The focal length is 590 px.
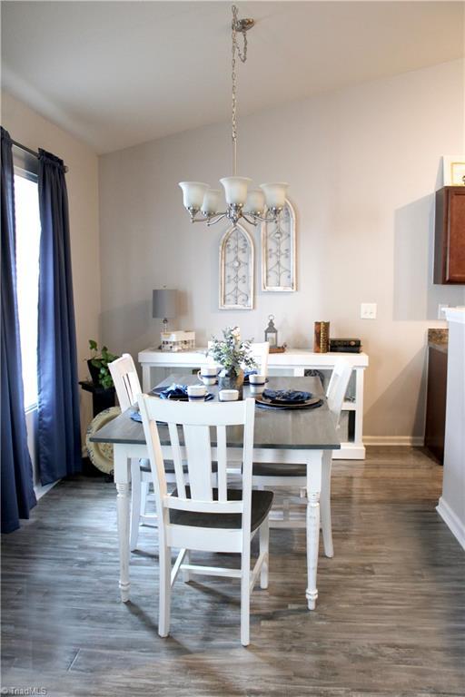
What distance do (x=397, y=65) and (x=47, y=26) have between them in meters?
2.79

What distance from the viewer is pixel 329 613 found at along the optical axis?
2.50m

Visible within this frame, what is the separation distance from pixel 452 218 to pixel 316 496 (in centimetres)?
294

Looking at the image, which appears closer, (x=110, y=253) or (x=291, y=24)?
(x=291, y=24)

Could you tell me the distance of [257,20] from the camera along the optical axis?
329 centimetres

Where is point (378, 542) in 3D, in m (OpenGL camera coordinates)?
(0.78, -1.04, -3.18)

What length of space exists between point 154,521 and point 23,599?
670 millimetres

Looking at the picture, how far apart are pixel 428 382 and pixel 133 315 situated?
257cm

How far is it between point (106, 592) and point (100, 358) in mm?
2286

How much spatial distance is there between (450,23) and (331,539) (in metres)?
3.26

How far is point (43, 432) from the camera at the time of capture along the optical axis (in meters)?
3.82

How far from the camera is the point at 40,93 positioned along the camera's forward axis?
11.4 ft

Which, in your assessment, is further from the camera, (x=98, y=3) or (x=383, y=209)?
(x=383, y=209)

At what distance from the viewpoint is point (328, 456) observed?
9.62 ft

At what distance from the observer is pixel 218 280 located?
510 centimetres

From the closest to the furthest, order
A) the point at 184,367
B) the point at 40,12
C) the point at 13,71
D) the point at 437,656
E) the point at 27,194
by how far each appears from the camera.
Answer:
the point at 437,656
the point at 40,12
the point at 13,71
the point at 27,194
the point at 184,367

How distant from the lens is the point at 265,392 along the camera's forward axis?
3.16 metres

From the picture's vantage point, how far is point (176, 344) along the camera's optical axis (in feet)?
15.9

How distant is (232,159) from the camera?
4957 millimetres

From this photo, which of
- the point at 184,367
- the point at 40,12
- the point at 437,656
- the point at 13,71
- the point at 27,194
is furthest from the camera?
the point at 184,367

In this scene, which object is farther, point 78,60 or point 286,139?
point 286,139

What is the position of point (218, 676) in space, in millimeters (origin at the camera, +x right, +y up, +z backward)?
(-50, -1173, -2111)

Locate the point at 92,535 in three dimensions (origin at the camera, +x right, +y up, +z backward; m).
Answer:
(-0.77, -1.03, -3.25)
